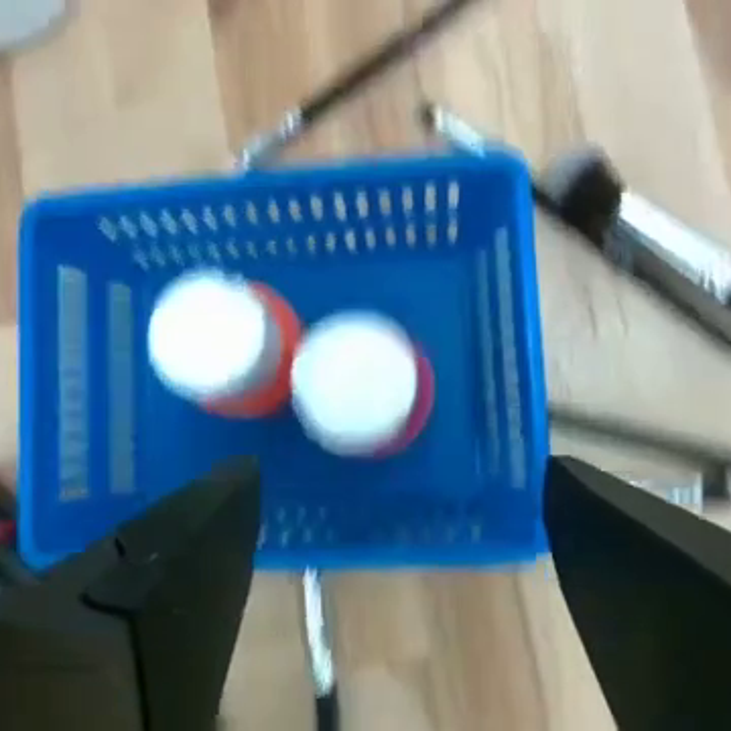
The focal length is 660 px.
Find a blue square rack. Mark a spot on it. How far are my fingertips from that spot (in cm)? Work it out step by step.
Where the fingertips would meet: at (406, 482), depth ≈ 10.9 cm
Blue square rack: at (80, 346), depth ≈ 22.4 cm
Forward = object depth - fingertip depth = 22.4 - 10.9 = 11.5 cm
Right of the fingertips ≈ -10.0 cm
Down from the fingertips ≈ -2.7 cm
Straight-line distance = sqrt(forward^2 + right^2 + down^2) = sqrt(11.5^2 + (-10.0)^2 + (-2.7)^2) = 15.5 cm
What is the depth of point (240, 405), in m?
0.171
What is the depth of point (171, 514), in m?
0.081
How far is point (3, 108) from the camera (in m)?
0.274
